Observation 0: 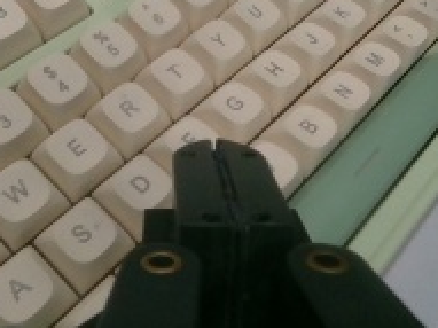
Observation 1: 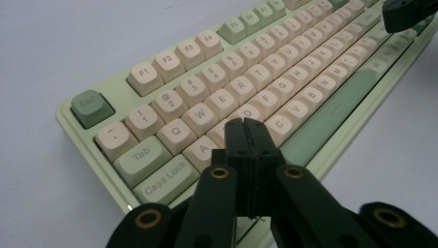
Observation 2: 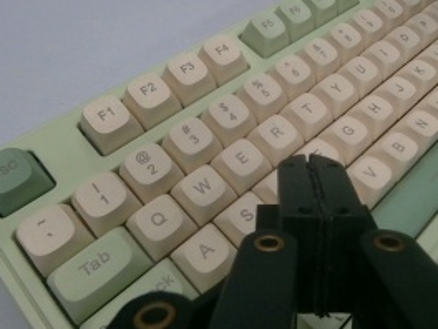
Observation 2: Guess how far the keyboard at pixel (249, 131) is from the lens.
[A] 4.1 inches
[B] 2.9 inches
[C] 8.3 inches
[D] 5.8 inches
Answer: [D]
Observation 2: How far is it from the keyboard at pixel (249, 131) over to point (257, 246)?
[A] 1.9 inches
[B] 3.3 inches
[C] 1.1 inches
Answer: [B]
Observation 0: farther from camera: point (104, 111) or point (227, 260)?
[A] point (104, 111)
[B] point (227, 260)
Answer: [A]
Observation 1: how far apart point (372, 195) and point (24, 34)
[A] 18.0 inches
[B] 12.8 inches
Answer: [B]
